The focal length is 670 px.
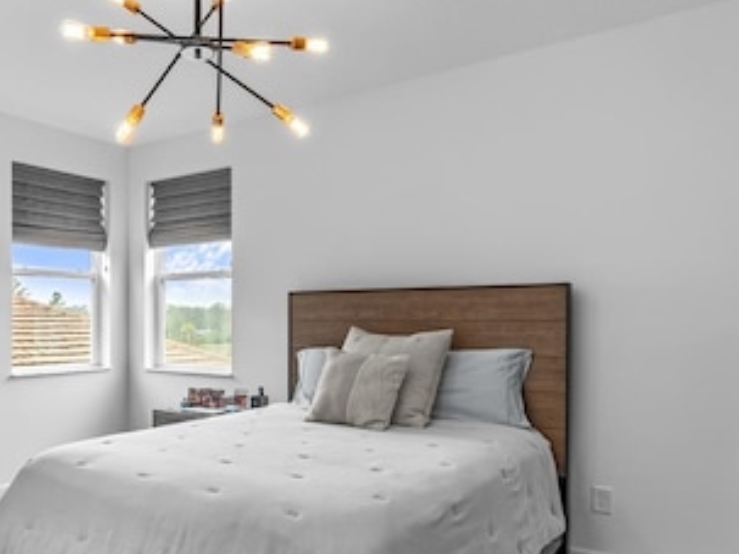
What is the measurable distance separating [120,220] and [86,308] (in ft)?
2.40

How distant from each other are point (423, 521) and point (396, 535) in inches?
6.8

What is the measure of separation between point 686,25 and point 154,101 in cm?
275

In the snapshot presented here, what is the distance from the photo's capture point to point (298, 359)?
3986mm

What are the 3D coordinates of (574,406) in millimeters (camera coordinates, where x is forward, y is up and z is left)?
(3511, -638, -945)

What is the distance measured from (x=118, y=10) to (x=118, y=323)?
2658mm

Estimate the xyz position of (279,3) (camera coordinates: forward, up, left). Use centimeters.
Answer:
(292, 115, 41)

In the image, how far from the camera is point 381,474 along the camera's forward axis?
2168 millimetres

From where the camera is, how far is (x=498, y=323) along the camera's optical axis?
3.59 m

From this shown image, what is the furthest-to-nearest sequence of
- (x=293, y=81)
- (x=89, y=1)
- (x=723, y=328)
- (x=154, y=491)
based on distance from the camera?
1. (x=293, y=81)
2. (x=723, y=328)
3. (x=89, y=1)
4. (x=154, y=491)

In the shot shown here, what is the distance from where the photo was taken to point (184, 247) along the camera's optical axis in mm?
4866

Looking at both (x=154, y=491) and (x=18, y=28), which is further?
(x=18, y=28)

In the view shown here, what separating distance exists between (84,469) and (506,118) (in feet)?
8.95

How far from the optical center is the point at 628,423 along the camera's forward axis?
341cm

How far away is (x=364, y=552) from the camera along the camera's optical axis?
1600mm

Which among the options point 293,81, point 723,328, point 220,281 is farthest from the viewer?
point 220,281

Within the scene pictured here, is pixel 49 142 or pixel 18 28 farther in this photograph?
pixel 49 142

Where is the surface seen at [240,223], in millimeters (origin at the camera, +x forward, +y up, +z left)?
(4518, 360, 895)

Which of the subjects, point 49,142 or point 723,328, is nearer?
point 723,328

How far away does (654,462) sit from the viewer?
336 cm

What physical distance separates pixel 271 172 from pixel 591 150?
1.87 metres

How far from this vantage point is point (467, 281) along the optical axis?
380cm

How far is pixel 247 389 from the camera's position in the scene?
4.47 m
